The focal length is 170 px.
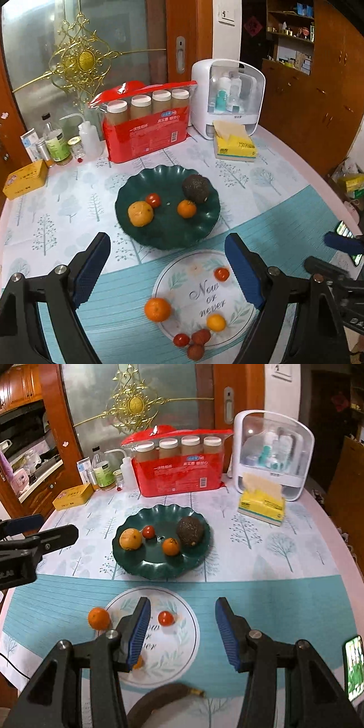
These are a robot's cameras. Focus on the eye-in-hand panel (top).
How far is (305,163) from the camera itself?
0.574 m

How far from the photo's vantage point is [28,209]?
36.7 centimetres

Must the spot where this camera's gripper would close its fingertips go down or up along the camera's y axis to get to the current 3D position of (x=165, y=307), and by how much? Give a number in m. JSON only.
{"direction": "down", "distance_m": 0.162}

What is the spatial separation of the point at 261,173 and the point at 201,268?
35.2cm

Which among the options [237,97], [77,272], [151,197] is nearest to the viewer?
[77,272]

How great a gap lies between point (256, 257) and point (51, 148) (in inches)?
24.60

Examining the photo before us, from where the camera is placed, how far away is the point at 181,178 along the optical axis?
460 mm

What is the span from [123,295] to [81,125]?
499 mm

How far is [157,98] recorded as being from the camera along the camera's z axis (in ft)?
1.458

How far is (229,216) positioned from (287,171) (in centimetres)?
31.3

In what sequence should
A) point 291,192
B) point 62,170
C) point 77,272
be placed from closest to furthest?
point 77,272, point 291,192, point 62,170

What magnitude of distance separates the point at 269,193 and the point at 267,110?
6.552ft

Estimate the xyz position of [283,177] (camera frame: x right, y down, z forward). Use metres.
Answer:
(0.339, -0.018, 0.506)

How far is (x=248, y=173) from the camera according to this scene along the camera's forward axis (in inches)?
19.95

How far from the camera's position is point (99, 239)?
93 mm

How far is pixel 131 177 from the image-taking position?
1.430 ft

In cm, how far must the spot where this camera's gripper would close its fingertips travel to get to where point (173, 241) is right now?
21.7

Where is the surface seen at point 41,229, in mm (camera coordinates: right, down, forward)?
(-368, 121, 330)

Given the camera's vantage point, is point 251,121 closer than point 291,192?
No

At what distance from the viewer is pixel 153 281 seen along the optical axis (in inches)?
11.18

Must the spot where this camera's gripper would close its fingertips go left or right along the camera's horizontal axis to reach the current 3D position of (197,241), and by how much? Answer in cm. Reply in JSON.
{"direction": "right", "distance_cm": 4.4}

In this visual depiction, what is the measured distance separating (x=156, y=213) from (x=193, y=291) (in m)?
0.193

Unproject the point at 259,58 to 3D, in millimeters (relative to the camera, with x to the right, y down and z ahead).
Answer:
(1051, -1611, 1660)

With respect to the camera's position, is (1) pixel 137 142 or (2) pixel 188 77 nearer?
(1) pixel 137 142

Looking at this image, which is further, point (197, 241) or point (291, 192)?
point (291, 192)

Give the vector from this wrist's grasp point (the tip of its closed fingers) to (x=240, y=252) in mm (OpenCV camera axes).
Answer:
(47, -1, -38)

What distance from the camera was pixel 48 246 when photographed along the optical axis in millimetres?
301
